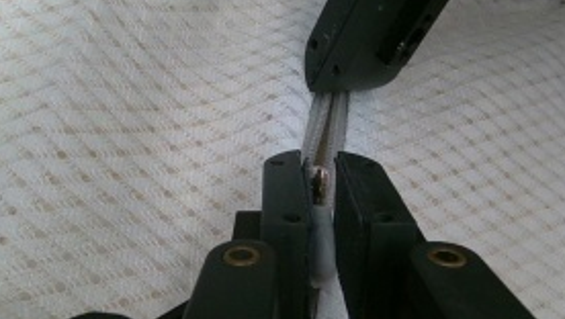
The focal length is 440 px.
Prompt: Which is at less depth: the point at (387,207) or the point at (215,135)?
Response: The point at (387,207).

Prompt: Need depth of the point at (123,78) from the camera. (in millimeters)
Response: 125mm.

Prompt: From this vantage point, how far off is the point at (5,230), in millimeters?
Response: 107mm.

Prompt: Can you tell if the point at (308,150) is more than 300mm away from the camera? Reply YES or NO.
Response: NO.

